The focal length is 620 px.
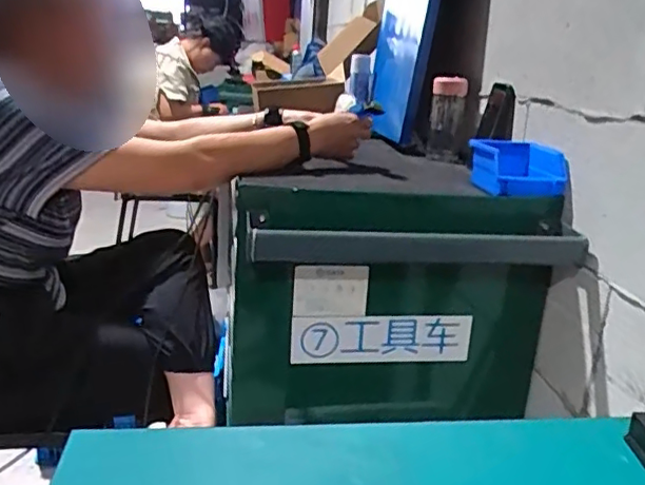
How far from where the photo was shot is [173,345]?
1.148m

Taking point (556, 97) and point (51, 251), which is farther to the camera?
point (51, 251)

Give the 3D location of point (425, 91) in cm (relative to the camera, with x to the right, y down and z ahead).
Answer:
(20.1, -29.6, 121.4)

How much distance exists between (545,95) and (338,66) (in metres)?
1.031

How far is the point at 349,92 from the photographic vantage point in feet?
5.241

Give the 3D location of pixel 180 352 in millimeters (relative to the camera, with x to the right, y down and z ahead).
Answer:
(-262, 204, 1150)

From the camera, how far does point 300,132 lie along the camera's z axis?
98.6 cm

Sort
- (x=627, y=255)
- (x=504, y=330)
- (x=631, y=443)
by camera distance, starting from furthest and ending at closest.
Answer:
(x=504, y=330)
(x=627, y=255)
(x=631, y=443)

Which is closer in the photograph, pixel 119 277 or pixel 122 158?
pixel 122 158

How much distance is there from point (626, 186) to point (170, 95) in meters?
2.243

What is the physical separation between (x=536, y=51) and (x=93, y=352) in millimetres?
907

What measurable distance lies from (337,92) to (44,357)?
0.964 metres

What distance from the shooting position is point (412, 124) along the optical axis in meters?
1.279

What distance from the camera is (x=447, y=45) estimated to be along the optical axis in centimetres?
116.5

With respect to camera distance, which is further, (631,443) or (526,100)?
(526,100)

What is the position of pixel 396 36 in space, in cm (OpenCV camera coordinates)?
(17.9, -49.7, 149.8)

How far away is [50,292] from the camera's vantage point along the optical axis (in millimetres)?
1123

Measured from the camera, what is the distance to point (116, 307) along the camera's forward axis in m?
1.185

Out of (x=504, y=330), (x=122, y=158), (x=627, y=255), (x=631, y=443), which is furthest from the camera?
(x=504, y=330)

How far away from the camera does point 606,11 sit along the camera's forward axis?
80.0 centimetres

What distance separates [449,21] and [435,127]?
0.198 meters

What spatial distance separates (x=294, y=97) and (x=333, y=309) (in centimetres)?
87.0

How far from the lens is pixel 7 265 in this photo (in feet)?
3.246
